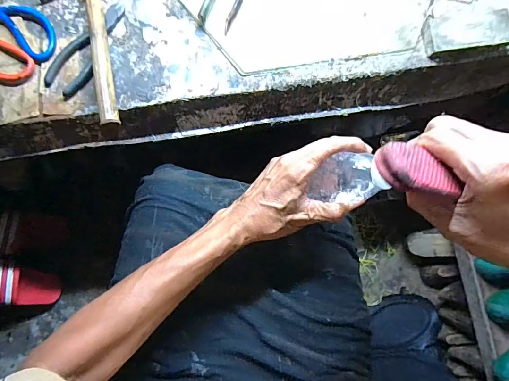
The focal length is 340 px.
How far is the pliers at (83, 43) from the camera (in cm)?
46.7
